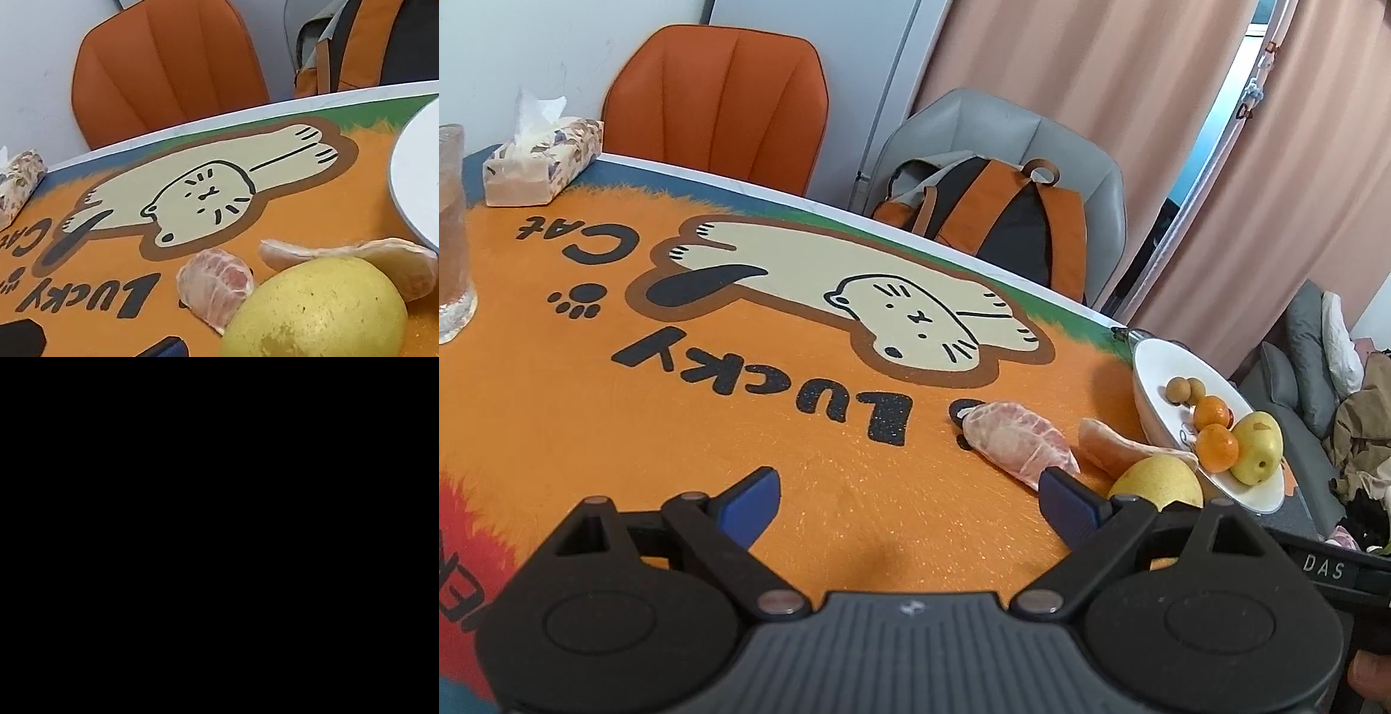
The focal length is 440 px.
The distance between the lens and the pale segment seen at (361, 250) is 17.6 cm.
Looking at point (436, 339) and the large yellow pear seen at (313, 339), the one further back is point (436, 339).
The range from the camera to point (410, 275) is 16.6 cm.
The camera is separated from point (152, 82) by 108.5 cm.
